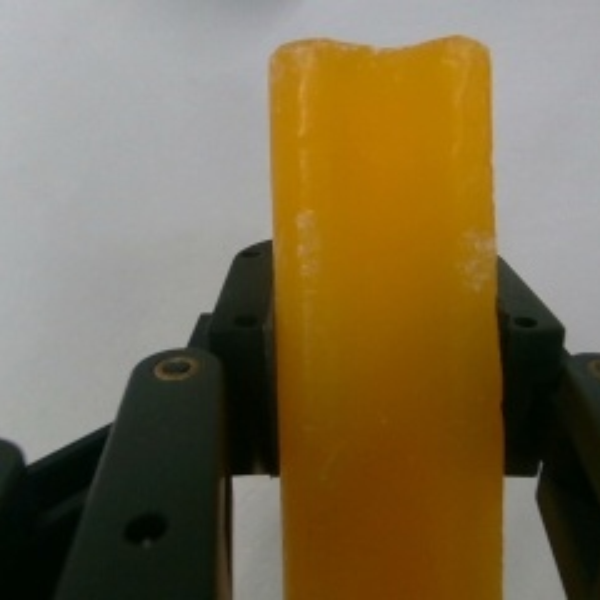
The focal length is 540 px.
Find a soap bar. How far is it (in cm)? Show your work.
Pixel: (383, 241)
Opposite edges: (275, 323), (492, 317)
Apparent span = sqrt((492 - 275)**2 + (323 - 317)**2) = 217 px
Physical span ~ 3.2 cm
Depth = focal length * physical span / apparent span = 540 * 3.2 / 217 = 8.0 cm
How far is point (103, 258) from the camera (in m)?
0.193
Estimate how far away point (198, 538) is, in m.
0.050
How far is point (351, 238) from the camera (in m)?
0.078
